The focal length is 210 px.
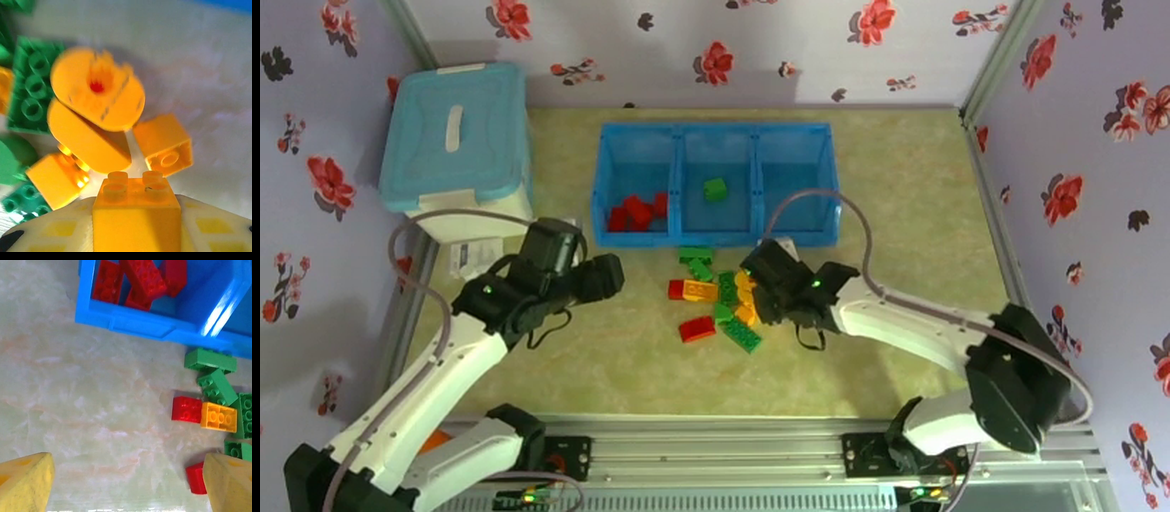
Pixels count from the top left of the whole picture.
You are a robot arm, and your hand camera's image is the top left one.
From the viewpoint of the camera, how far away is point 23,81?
0.472 feet

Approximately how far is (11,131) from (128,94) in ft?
0.330

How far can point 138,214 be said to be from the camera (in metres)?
0.072

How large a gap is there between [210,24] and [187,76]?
0.153 ft

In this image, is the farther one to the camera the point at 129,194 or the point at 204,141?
the point at 204,141

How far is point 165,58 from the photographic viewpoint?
0.162m

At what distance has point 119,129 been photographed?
12.9 centimetres

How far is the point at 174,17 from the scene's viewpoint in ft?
0.534

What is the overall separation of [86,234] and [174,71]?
13.4 centimetres

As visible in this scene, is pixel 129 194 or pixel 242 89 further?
pixel 242 89

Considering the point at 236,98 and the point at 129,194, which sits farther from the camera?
the point at 236,98

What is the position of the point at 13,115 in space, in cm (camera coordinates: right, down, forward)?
(-7.7, -0.7, 14.2)

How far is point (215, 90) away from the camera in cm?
15.9

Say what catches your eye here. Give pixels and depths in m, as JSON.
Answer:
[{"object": "orange-yellow brick", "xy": [136, 210], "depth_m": 0.071}]

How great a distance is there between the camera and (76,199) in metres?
0.155

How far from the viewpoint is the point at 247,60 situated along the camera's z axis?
0.522ft

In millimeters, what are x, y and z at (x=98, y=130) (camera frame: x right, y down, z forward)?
(-18, 3, 134)
